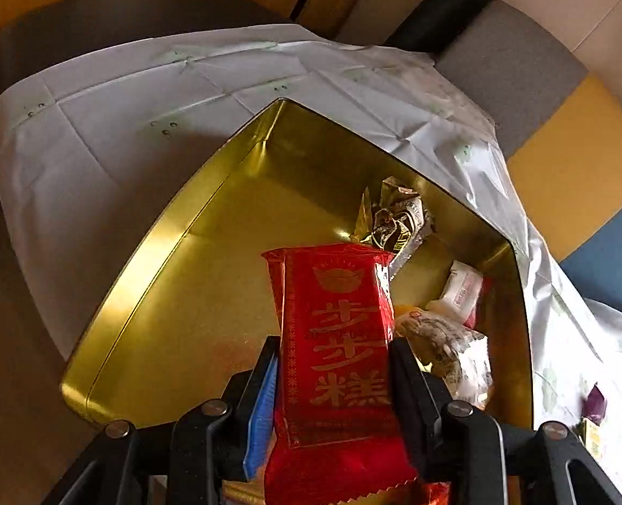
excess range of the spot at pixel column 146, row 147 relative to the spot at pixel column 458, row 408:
16.9 cm
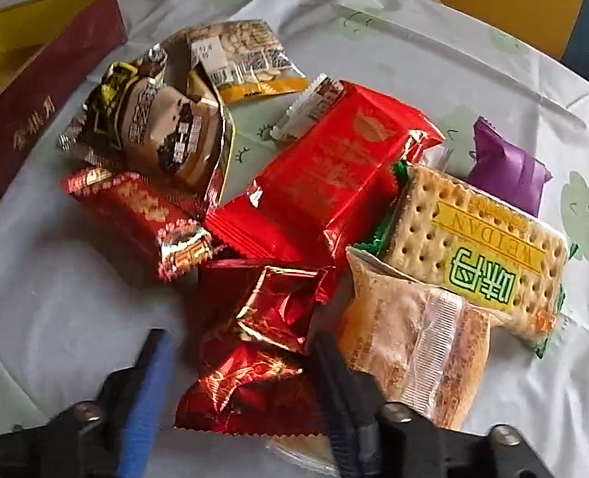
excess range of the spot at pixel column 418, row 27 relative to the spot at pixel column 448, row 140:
6.1 cm
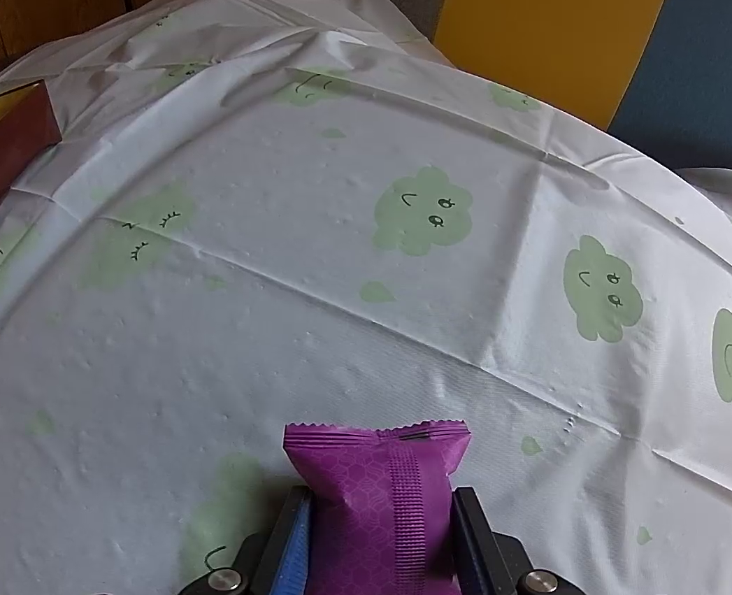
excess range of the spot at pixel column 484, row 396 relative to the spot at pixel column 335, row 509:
4.8 cm
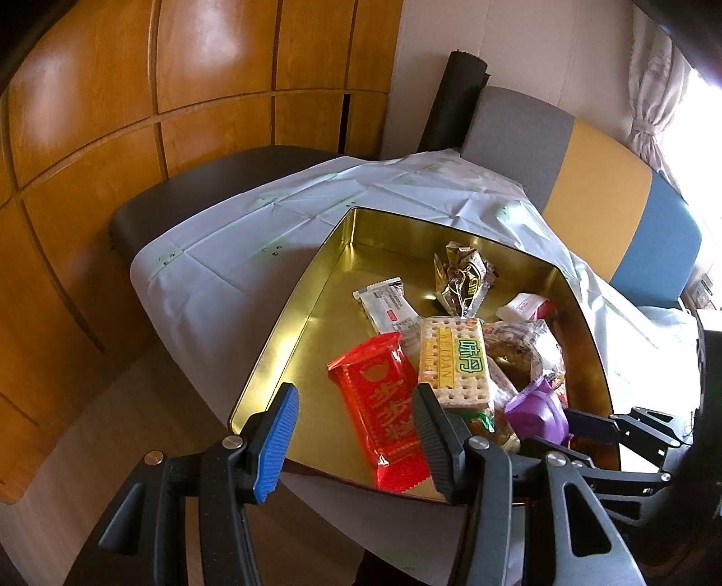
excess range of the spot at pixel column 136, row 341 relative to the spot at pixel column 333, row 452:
50.5 cm
